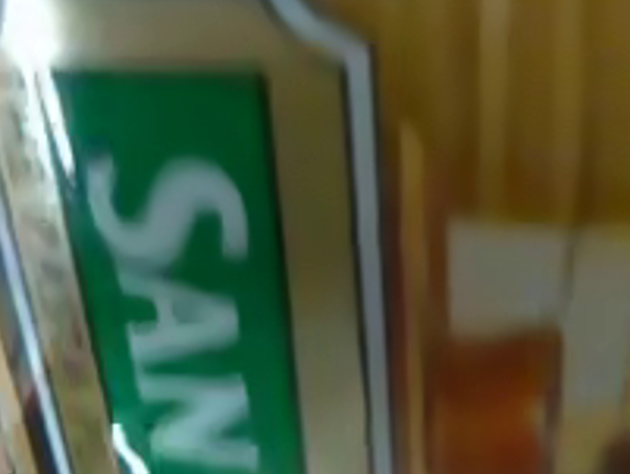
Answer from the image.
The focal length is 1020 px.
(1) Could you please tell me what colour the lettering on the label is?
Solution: White or pale grey.
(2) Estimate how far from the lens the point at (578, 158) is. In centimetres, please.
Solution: 5.6 centimetres
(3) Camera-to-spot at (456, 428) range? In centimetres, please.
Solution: 6.6 centimetres
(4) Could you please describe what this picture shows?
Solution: A blurry close-up shows a shiny gold-toned item with a green label and sideways pale letters, in front of a yellowish-brown background with whitish and orange-brown patches on the right.
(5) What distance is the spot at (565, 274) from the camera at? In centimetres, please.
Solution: 6.0 centimetres
